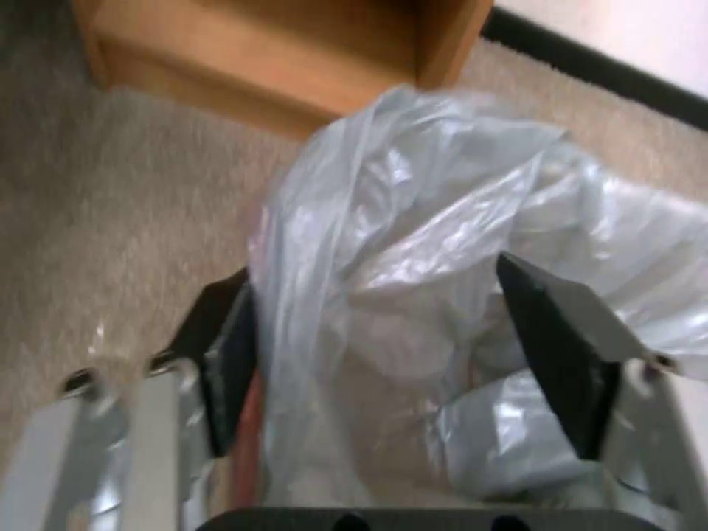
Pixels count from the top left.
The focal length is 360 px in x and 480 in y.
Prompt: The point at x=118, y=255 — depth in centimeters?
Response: 36.4 cm.

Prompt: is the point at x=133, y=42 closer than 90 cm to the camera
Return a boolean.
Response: True

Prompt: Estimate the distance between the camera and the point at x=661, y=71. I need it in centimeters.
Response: 69.3 cm.

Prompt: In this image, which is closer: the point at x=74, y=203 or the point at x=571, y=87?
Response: The point at x=74, y=203.

